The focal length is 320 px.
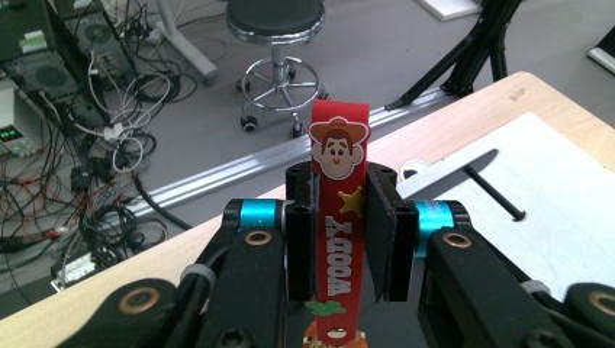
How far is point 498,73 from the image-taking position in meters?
1.282

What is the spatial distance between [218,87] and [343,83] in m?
0.577

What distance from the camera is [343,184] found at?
0.095 meters

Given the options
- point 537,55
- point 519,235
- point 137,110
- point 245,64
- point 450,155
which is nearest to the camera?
point 519,235

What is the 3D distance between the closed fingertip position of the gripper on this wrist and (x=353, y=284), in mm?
32

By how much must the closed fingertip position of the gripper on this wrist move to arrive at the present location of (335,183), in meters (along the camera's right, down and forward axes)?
(-0.001, -0.005, -0.019)

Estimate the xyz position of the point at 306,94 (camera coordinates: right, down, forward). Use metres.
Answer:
(-0.004, -0.343, 1.365)

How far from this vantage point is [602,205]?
41.2 cm

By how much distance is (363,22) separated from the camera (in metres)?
1.764

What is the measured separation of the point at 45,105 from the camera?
1114 millimetres

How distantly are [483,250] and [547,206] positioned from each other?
1.449ft

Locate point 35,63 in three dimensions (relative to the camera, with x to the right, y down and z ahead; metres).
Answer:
(-0.881, -0.360, 1.012)

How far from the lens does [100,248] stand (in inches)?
39.55

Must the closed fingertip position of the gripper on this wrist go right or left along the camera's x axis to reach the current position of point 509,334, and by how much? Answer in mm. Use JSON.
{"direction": "right", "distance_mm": 20}

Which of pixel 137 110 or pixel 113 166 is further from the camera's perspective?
pixel 137 110

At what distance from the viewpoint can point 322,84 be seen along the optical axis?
146.2 centimetres

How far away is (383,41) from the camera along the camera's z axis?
1669 mm

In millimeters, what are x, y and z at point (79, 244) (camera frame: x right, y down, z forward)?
(-747, 229, 1020)

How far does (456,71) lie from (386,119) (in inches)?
14.66

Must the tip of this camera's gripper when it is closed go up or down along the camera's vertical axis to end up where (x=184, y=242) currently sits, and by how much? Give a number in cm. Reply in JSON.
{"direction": "down", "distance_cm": 7.7}

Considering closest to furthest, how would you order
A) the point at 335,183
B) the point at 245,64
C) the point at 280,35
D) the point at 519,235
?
the point at 335,183, the point at 519,235, the point at 280,35, the point at 245,64

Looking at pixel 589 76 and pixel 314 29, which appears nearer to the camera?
pixel 314 29

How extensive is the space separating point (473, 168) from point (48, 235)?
129.3cm

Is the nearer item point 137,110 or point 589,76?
point 137,110

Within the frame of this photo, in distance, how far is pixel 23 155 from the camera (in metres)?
1.206

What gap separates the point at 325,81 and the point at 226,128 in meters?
0.513
